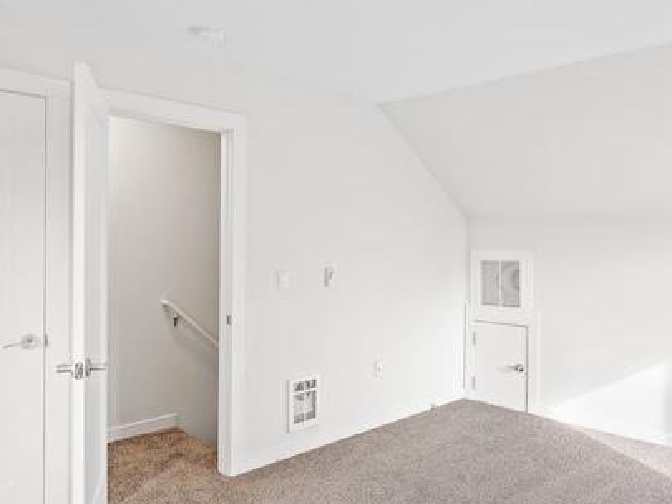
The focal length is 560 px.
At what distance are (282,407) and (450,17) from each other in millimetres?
2384

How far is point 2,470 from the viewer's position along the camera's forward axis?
2.37 metres

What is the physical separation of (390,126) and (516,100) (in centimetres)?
100

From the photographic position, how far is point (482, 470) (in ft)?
11.3

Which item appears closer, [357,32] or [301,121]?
[357,32]

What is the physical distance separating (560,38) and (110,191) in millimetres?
2863

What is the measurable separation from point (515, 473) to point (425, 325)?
142 centimetres

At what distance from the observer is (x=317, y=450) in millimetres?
3665

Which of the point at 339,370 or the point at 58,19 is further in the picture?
the point at 339,370

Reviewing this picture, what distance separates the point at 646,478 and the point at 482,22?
8.92 ft

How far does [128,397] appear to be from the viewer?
3830mm

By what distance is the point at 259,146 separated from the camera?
11.0 feet

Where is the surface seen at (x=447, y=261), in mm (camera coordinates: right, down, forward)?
(923, 74, 4790)

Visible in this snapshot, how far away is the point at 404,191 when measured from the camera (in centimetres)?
436

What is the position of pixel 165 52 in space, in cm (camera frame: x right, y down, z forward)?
(-89, -104, 288)

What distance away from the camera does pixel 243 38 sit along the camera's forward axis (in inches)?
109

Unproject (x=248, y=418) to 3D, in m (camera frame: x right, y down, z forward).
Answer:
(-0.52, 0.98, 3.32)

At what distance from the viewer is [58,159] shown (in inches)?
98.3

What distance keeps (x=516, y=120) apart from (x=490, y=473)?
2.19m

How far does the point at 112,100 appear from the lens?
267 centimetres

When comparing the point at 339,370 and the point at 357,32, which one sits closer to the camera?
the point at 357,32

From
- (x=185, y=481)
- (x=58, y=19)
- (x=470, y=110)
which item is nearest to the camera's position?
(x=58, y=19)

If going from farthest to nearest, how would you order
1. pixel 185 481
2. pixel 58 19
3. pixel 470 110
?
pixel 470 110 > pixel 185 481 > pixel 58 19
